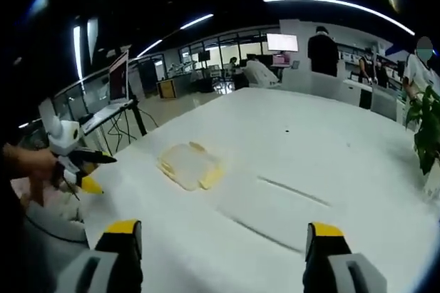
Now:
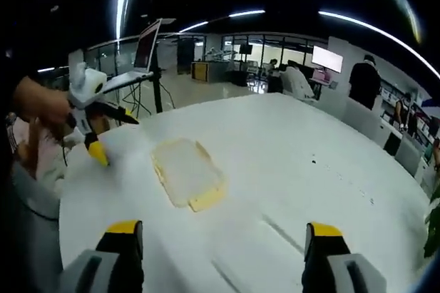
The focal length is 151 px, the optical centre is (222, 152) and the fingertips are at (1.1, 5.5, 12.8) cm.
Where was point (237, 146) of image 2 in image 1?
[223, 136]
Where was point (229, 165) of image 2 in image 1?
[222, 150]
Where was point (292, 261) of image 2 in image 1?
[292, 200]
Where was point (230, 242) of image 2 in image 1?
[239, 200]
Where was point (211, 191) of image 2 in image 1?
[213, 171]
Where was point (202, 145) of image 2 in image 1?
[196, 142]
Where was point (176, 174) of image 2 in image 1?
[182, 168]
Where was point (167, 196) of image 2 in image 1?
[180, 186]
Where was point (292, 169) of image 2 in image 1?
[273, 140]
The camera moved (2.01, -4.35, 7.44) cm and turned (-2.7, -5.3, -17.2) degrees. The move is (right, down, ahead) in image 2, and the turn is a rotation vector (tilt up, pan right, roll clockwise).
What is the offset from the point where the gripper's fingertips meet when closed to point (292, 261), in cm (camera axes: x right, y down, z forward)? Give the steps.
Same point in image 1: (292, 200)
Lens distortion: too large to triangulate
Depth by eye ~ 15.5 cm
Right of the camera ~ 9.9 cm
Down from the camera ~ 15.4 cm
Offset = (right, down, depth) - fingertips = (9.9, 15.4, 15.5) - (1.1, 5.5, 12.8) = (8.8, 9.9, 2.7) cm
Between the fingers? no
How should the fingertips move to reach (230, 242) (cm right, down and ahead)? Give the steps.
Same point in image 1: (239, 200)
Lens distortion: too large to triangulate
Depth by eye ~ 18.5 cm
Right of the camera ~ 1.1 cm
Down from the camera ~ 12.6 cm
Offset = (right, down, depth) - fingertips = (1.1, 12.6, 18.5) - (1.1, 5.5, 12.8) = (0.0, 7.1, 5.7) cm
Between the fingers? no
